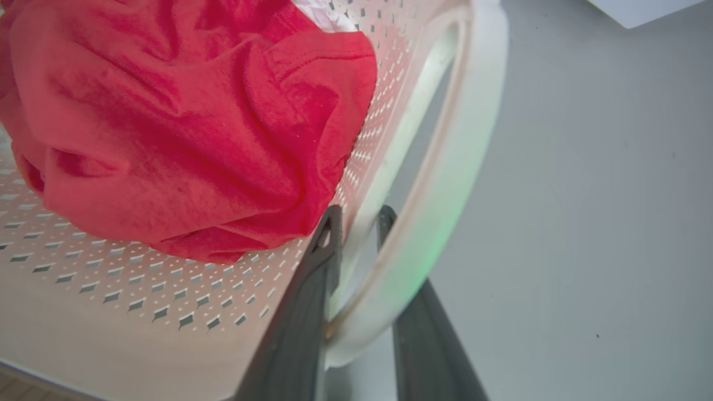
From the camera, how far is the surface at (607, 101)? about 0.322 metres
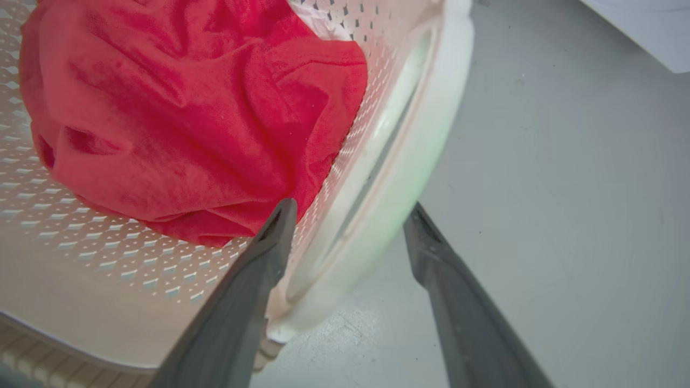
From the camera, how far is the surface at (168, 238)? about 0.186 metres
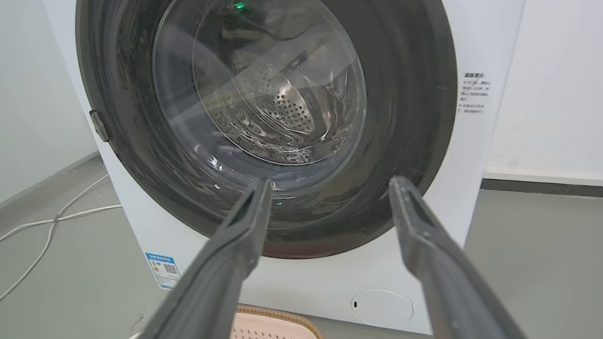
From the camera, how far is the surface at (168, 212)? about 0.575 metres
